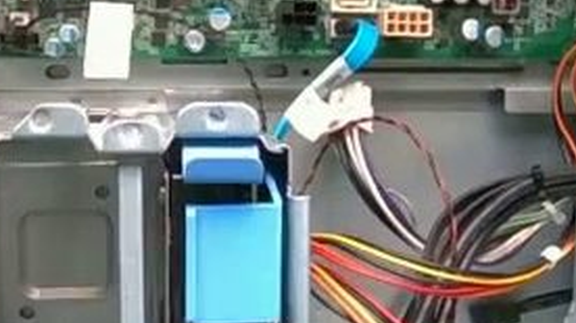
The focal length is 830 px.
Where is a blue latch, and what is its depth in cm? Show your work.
Location: (232, 238)
Endpoints: (187, 233), (283, 232)
Apparent size = √((283 - 187)² + (233 - 232)²) = 96 px
True size ≈ 2.1 cm
Depth = focal length · true size / apparent size = 830 · 2.1 / 96 = 18.2 cm
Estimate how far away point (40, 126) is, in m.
0.170
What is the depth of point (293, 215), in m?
0.187
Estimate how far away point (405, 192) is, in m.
0.340
